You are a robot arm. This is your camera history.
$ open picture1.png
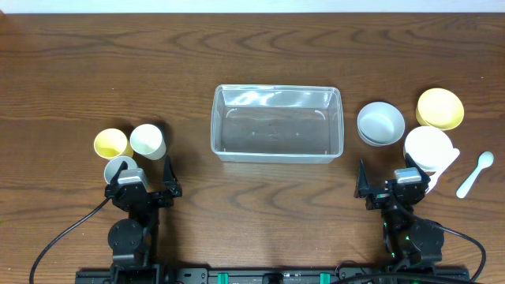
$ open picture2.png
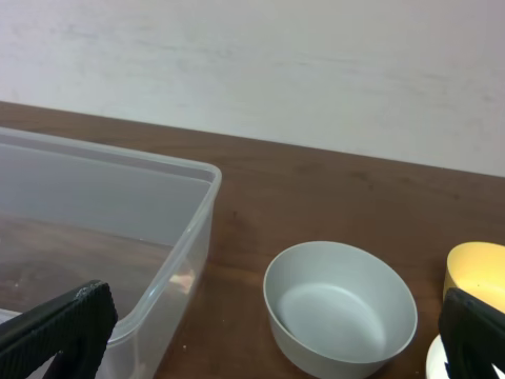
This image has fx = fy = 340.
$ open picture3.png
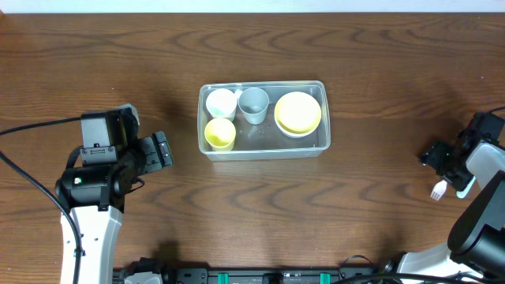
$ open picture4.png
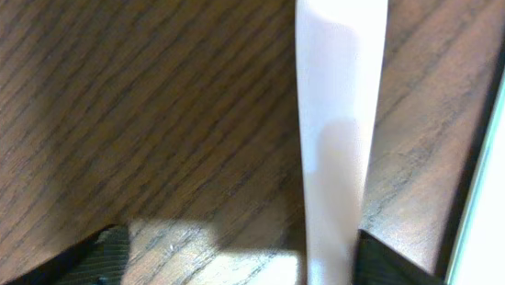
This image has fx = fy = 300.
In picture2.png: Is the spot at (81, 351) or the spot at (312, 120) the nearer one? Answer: the spot at (81, 351)
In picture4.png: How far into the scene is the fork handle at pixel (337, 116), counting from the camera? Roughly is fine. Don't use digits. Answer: eight centimetres
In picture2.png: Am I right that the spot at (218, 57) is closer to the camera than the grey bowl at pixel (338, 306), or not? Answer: no
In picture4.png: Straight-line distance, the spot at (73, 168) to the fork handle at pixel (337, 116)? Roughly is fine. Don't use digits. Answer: eight centimetres
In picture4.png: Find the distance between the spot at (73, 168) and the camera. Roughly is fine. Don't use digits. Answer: nine centimetres
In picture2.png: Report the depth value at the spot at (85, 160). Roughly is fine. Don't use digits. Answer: thirty-three centimetres
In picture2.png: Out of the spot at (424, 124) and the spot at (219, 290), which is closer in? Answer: the spot at (219, 290)
